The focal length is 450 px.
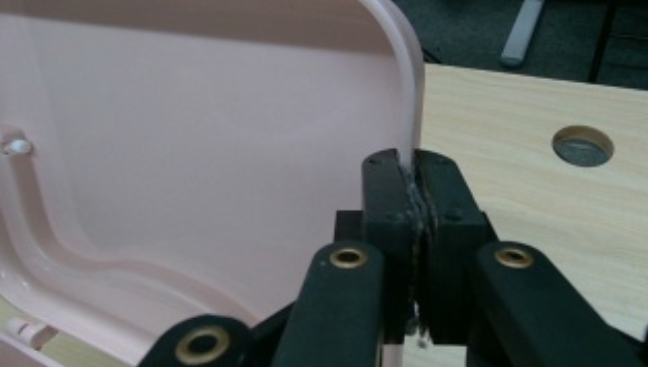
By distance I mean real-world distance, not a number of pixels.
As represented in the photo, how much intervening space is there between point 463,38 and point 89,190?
60.08 inches

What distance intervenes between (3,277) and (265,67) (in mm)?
181

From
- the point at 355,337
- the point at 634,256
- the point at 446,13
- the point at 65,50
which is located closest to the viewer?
the point at 355,337

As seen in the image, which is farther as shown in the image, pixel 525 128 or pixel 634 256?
pixel 525 128

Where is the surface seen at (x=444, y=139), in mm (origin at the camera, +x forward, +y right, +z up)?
(408, 112, 41)

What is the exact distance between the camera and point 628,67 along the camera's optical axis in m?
1.246

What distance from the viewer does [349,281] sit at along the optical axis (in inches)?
2.58

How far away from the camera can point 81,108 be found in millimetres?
192

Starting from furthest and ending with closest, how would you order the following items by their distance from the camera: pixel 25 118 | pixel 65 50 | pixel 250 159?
pixel 25 118 > pixel 65 50 > pixel 250 159

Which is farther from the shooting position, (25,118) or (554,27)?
(554,27)

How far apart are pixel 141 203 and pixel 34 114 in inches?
2.54

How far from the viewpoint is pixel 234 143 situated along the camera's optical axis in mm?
163

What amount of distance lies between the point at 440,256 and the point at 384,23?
48 millimetres

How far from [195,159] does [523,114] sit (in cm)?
33.4

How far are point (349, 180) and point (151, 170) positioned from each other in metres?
0.090

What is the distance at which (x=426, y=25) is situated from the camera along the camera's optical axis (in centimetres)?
161.3

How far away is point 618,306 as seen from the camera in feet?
0.926

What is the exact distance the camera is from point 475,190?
365 mm

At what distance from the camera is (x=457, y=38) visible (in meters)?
1.525

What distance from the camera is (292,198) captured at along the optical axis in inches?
6.15

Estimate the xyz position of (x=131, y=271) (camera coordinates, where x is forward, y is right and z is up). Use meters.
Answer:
(0.212, -0.086, -0.039)

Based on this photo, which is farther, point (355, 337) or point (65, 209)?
point (65, 209)

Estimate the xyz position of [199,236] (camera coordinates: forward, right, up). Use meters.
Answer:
(0.185, -0.049, -0.021)
